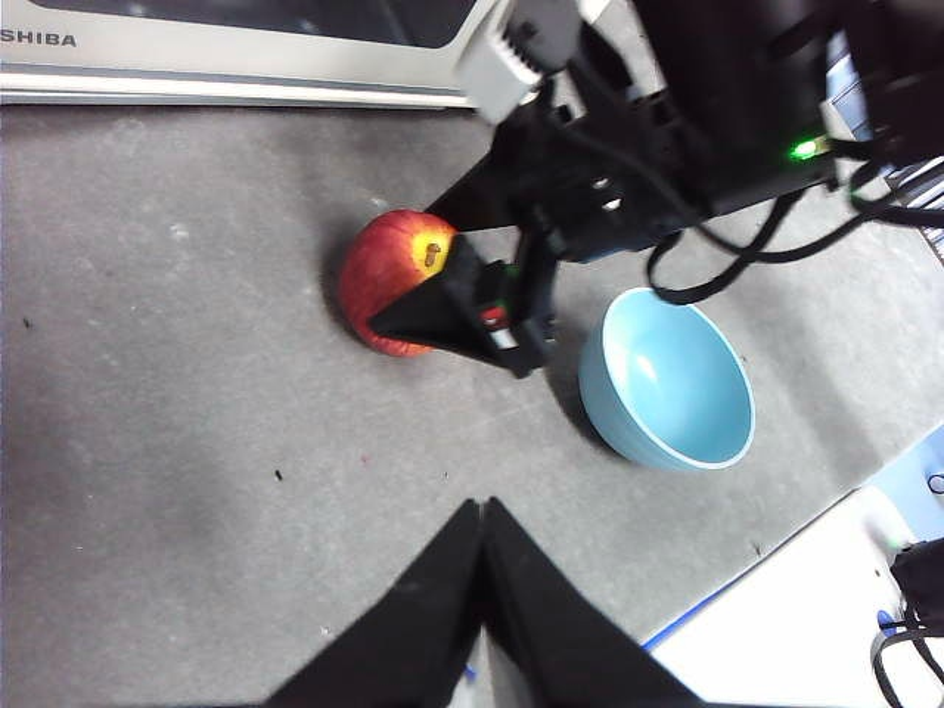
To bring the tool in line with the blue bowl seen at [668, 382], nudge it right.
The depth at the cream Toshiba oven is three hundred fifty-five millimetres.
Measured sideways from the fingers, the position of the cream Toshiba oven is one hundred thirty-eight millimetres left.
